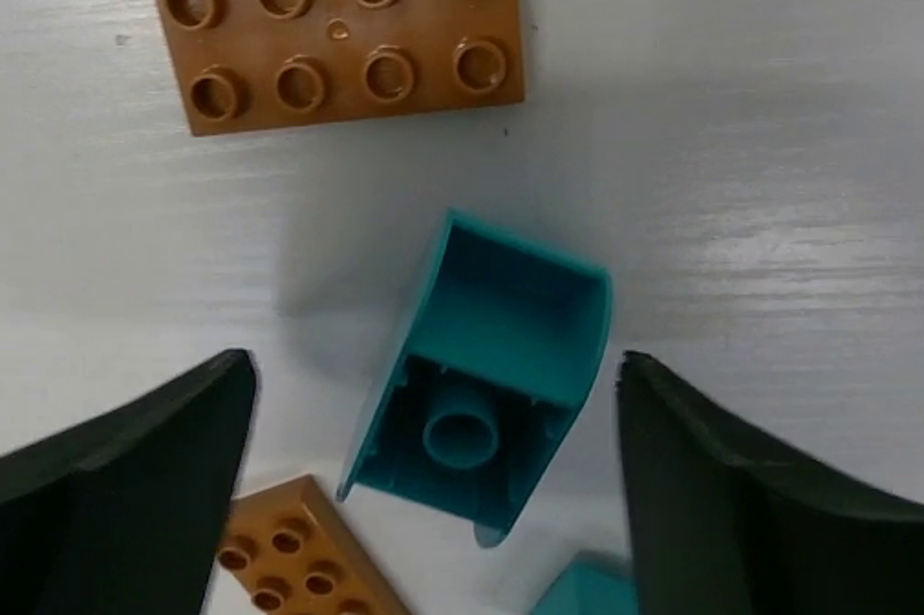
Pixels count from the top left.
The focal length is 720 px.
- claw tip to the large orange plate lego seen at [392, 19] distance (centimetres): 6.9
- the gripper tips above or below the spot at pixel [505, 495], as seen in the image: above
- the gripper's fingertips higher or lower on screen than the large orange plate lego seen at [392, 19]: lower
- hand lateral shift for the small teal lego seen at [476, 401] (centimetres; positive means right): 1.1
